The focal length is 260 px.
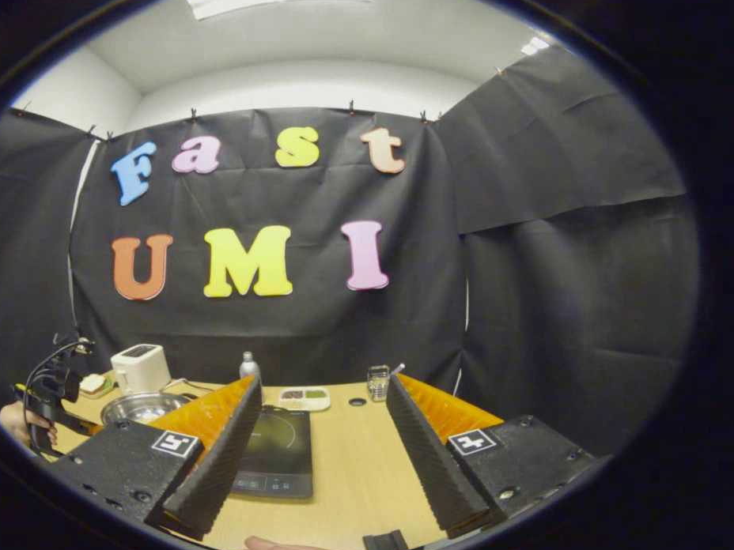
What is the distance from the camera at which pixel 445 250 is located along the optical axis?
1.082m

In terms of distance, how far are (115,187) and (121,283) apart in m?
0.564

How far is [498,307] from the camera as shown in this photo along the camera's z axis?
2.910 ft

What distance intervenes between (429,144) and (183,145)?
4.092 ft

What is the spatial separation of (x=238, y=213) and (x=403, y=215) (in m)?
0.699

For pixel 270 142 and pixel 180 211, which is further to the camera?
pixel 270 142

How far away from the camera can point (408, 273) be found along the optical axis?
1.060 meters

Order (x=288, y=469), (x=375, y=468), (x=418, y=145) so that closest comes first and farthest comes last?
(x=288, y=469), (x=375, y=468), (x=418, y=145)

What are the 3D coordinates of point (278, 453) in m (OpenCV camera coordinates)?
(-0.155, 0.407, 0.368)

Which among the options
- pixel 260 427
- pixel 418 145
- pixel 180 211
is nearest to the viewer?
pixel 260 427

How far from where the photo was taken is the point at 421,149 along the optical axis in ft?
3.705

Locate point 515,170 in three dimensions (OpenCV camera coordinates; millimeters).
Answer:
(577, -436, 758)

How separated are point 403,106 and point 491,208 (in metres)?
0.973

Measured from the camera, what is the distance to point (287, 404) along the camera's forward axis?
2.123 ft

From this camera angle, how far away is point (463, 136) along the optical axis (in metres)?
0.994

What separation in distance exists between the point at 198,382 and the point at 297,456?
721mm

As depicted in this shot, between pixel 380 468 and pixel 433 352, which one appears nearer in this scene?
pixel 380 468

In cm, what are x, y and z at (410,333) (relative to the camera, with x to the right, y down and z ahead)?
(19.0, 27.2, 103.4)

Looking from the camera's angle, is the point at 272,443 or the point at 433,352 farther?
the point at 433,352

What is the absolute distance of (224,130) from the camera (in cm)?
93.2

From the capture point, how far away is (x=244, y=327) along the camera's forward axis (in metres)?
0.893

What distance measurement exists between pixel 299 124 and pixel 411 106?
0.754 meters

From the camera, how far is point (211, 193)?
0.895 m
